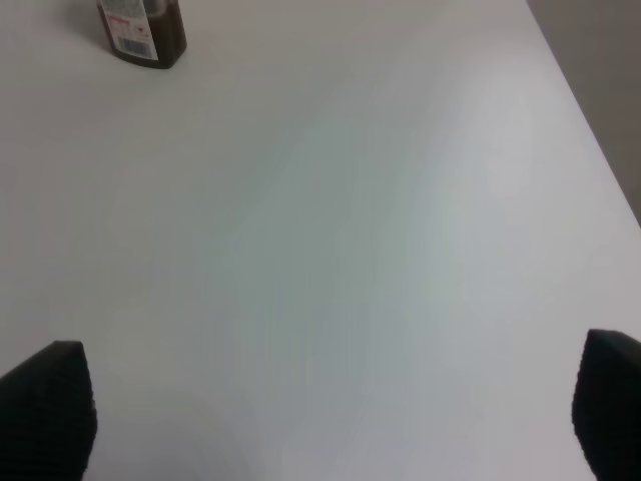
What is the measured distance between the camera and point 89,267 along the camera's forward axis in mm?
370

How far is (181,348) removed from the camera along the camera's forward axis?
13.36 inches

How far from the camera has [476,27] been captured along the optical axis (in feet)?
1.80

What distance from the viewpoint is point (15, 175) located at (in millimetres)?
413

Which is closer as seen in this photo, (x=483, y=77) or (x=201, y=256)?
(x=201, y=256)

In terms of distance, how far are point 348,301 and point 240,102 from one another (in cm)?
19.5

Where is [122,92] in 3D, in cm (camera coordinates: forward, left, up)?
(47.1, 15.3, 11.3)

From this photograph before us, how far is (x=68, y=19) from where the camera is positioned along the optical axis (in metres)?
0.53

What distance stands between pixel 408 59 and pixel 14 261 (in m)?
0.34

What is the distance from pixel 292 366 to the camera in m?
0.34

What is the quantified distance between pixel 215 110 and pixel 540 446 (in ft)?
1.04

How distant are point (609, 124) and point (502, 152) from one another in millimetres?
562

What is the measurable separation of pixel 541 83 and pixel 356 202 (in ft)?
0.68

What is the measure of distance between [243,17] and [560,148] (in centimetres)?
28.9

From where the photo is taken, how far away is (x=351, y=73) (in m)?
0.50

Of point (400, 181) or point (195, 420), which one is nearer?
point (195, 420)

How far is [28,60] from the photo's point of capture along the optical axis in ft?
1.60

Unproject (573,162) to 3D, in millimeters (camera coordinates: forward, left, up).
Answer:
(446, -182, 57)

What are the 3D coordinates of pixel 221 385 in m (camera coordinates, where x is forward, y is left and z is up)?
(0.327, 0.054, -0.077)

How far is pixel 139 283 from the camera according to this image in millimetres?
365
